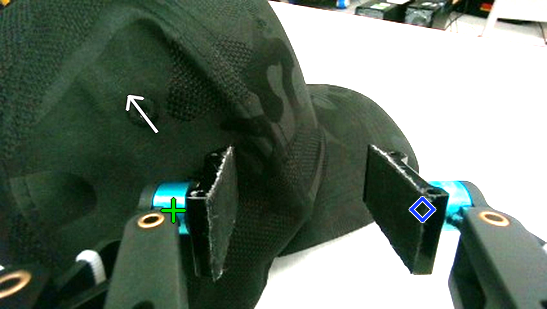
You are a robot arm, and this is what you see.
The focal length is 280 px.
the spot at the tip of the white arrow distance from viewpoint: 0.106 meters
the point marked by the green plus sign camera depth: 0.071 meters
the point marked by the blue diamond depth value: 0.071 meters
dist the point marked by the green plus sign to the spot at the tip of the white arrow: 0.058 meters
